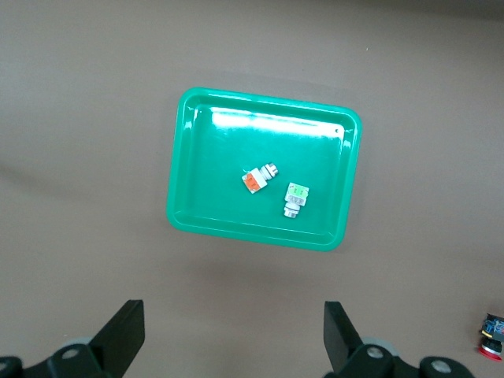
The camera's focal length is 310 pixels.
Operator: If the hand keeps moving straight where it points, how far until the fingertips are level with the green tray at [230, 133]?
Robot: 426 mm along the approach axis.
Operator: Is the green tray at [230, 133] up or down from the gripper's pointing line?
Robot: Shift up.
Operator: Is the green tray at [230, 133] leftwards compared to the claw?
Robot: Yes.
